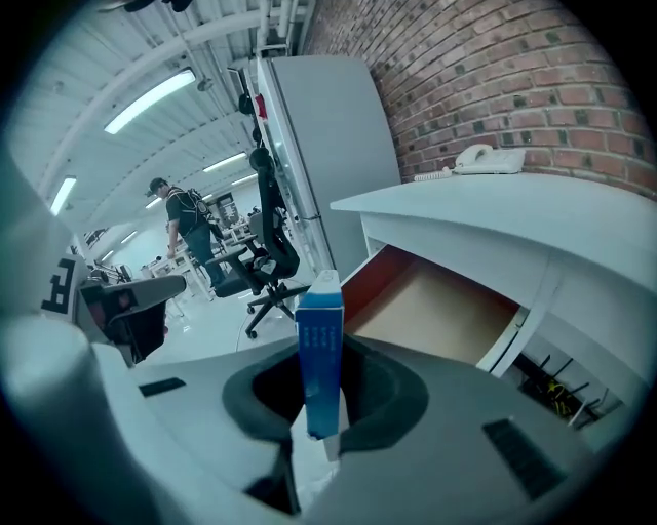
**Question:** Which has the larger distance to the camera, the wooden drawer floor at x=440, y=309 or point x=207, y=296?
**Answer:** point x=207, y=296

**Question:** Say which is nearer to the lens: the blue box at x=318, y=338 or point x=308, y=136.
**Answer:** blue box at x=318, y=338

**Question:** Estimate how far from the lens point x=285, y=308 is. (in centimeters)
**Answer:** 106.9

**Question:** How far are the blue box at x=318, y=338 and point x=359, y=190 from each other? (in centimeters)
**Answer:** 72.8

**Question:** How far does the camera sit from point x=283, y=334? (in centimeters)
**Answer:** 98.1

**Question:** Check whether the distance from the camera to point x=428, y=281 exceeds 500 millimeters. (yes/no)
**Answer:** No.

